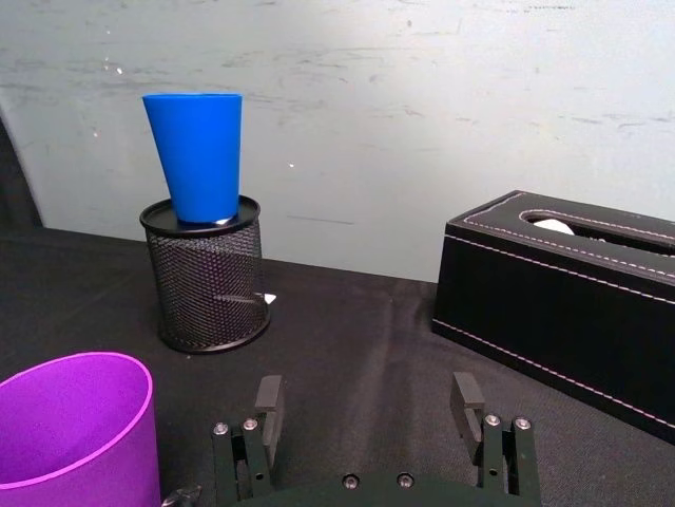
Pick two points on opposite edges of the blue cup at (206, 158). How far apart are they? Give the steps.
True size ≈ 5.1 cm
Edge pixels: (159, 158), (239, 158)
Size in pixels = 239 - 159 = 80 px
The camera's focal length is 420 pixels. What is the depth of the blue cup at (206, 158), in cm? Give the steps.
Depth = focal length · true size / size in pixels = 420 · 5.1 / 80 = 26.8 cm
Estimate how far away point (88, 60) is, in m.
0.736
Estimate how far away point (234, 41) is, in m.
0.642
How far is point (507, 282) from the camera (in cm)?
28.2
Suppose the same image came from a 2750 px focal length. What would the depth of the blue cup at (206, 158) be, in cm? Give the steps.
Depth = focal length · true size / size in pixels = 2750 · 5.1 / 80 = 175.3 cm
